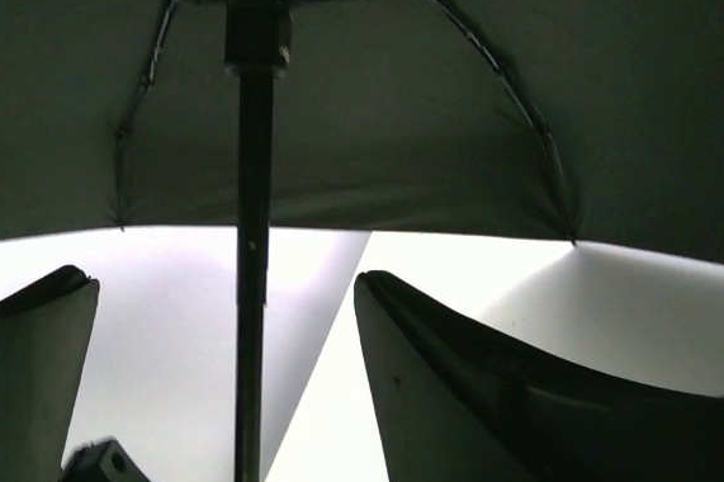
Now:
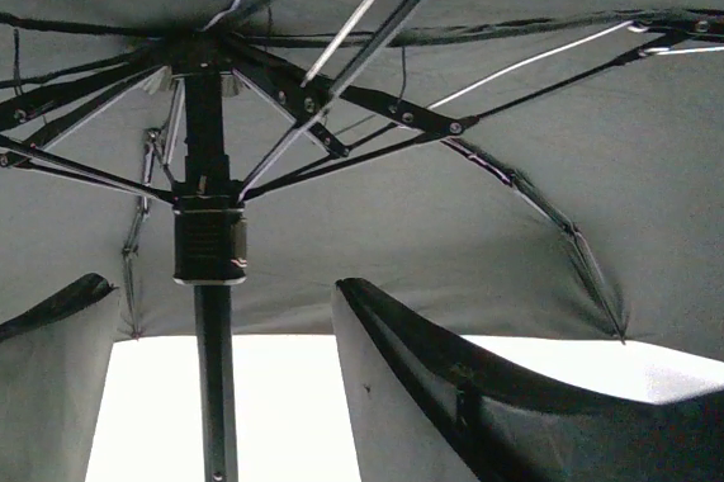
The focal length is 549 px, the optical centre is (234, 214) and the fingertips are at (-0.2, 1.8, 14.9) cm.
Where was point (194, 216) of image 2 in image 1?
[247, 9]
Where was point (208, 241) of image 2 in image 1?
[258, 30]
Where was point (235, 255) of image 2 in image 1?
[282, 43]
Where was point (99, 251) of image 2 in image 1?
[94, 131]
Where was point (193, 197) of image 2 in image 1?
out of view
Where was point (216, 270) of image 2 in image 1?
[265, 57]
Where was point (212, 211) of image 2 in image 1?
[264, 4]
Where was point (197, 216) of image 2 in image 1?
[249, 8]
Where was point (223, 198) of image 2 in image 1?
out of view
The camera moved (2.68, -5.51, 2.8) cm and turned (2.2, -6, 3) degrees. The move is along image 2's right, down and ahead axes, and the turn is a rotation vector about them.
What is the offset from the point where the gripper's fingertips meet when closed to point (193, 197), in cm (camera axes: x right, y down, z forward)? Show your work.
Same point in image 1: out of view, so can't triangulate
Depth by eye: about 15.1 cm
Right of the camera = (x - centre x) * depth / focal length = (193 - 234) * 15.1 / 549 = -1.1 cm
Down from the camera = (y - centre y) * depth / focal length = (197 - 214) * 15.1 / 549 = -0.5 cm
From the fingertips = (right, down, depth) - fingertips = (-1.1, -0.5, 15.1) - (-0.2, 1.8, 14.9) = (-0.9, -2.3, 0.2) cm
If I closed now, would that point be between the fingertips? no
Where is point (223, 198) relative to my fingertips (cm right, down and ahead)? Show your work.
Same point in image 1: out of view, so can't triangulate
Depth by eye: about 15.0 cm
Right of the camera = (x - centre x) * depth / focal length = (223 - 234) * 15.0 / 549 = -0.3 cm
Down from the camera = (y - centre y) * depth / focal length = (198 - 214) * 15.0 / 549 = -0.4 cm
From the fingertips = (right, down, depth) - fingertips = (-0.3, -0.4, 15.0) - (-0.2, 1.8, 14.9) = (-0.1, -2.2, 0.1) cm
If I closed now, would that point be between the fingertips? no
